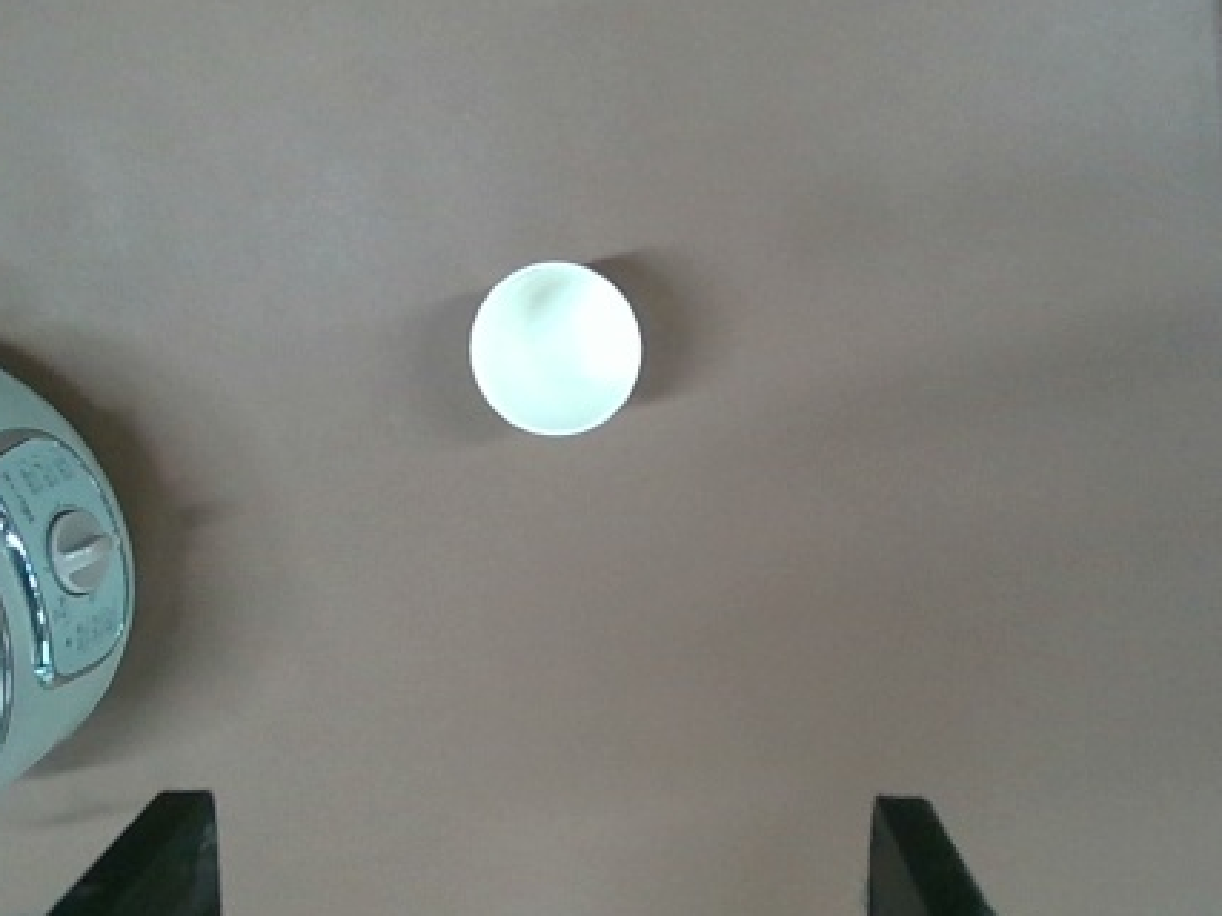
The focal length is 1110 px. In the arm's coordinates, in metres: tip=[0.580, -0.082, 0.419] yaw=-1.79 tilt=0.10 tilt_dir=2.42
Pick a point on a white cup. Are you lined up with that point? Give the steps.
White cup: pixel (556, 339)
Going straight down, the gripper lands at: (633, 411)
Offset right in the picture ≈ -0.035 m
Offset up in the picture ≈ 0.042 m
Picture right, in the arm's axes = (cos(yaw), sin(yaw)) = (cos(-1.79), sin(-1.79)) = (-0.217, -0.976)
Picture up, in the arm's axes = (-sin(yaw), cos(yaw)) = (0.976, -0.217)
Move = offset right * picture right + offset up * picture up = -0.035 * (-0.217, -0.976) + 0.042 * (0.976, -0.217) = (0.049, 0.025) m
Goal = tip + move = (0.580, -0.082) + (0.049, 0.025) = (0.629, -0.057) m
Length of the move = sqrt(0.049^2 + 0.025^2) = 0.055 m
Lined up (within 0.02 m)? 0.055 >= 0.02, so no
